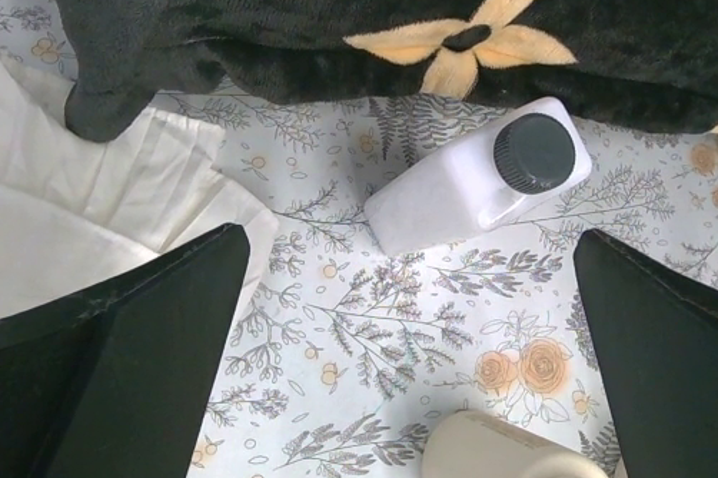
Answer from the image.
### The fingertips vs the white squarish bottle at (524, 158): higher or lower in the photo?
The fingertips are lower in the photo.

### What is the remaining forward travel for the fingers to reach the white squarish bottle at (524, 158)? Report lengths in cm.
7.7 cm in the pointing direction.

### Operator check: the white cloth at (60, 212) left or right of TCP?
For the white cloth at (60, 212), it's left.

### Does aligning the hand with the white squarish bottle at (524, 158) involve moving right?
yep

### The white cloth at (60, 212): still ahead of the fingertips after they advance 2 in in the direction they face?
yep

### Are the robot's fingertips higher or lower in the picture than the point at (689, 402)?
The robot's fingertips are higher in the picture.

